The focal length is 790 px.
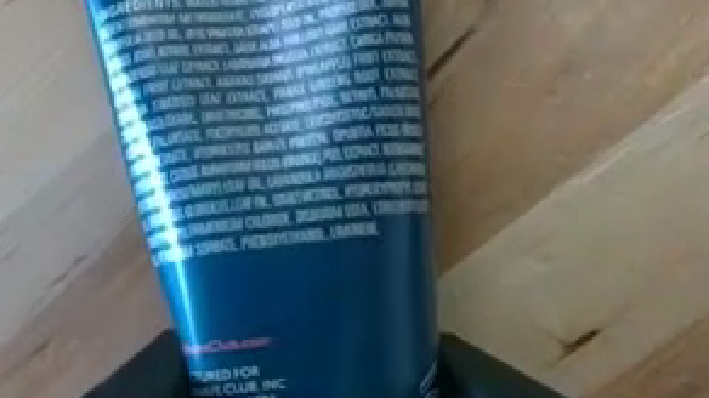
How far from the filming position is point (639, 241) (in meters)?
0.10

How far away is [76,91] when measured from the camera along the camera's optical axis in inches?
3.84

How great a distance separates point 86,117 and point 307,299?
1.51 inches

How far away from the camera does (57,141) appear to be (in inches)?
3.85

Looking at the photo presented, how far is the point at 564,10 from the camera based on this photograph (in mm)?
102

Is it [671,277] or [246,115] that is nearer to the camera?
[246,115]

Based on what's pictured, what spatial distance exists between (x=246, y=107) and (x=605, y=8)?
47 mm

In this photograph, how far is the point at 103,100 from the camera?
0.321 ft

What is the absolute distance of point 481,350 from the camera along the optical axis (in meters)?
0.10

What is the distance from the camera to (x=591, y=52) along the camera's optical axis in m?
0.10

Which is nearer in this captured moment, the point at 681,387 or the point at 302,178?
the point at 302,178

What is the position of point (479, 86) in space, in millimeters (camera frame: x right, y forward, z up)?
(15, 102, 14)

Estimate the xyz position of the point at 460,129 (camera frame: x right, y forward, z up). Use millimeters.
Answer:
(13, 102, 9)

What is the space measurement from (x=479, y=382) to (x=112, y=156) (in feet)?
0.17

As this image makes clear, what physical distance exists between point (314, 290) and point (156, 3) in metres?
0.04

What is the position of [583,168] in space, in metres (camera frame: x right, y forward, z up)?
(0.028, 0.104, 0.004)

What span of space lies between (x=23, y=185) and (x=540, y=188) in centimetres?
6.6

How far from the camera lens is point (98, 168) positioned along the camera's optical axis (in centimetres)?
9.9

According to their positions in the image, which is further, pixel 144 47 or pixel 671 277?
pixel 671 277

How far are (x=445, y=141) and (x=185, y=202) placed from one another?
0.115 feet

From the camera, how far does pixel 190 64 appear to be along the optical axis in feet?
0.28
